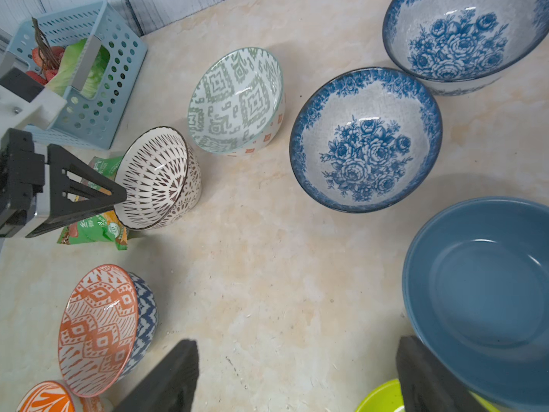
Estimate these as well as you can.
**Gripper-to-blue-white floral bowl at (367, 131) alignment offset, please.**
The lateral and vertical move bringing the gripper in line with the blue-white floral bowl at (367, 131) is 0.07 m right and 0.02 m up.

**In the image, to point at the white lattice bowl at (236, 103), up or down for the end effector?**
Seen from the hand camera, aiming at the white lattice bowl at (236, 103) calls for a shift up.

**How far in front of the end effector tip, along its axis, is the blue-white floral bowl at (367, 131)?**
Depth-wise, along the approach, the blue-white floral bowl at (367, 131) lies in front of the fingers by 0.20 m.

